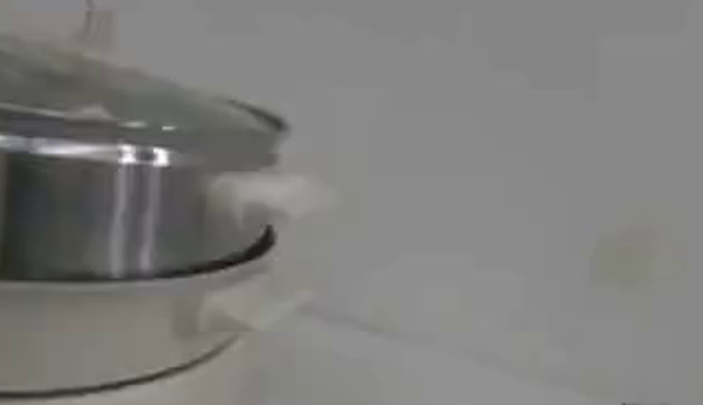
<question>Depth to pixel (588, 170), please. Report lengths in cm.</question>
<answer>66.2 cm</answer>
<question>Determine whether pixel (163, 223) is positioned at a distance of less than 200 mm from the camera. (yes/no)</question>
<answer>no</answer>
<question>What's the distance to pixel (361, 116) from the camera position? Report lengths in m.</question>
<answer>0.730 m</answer>
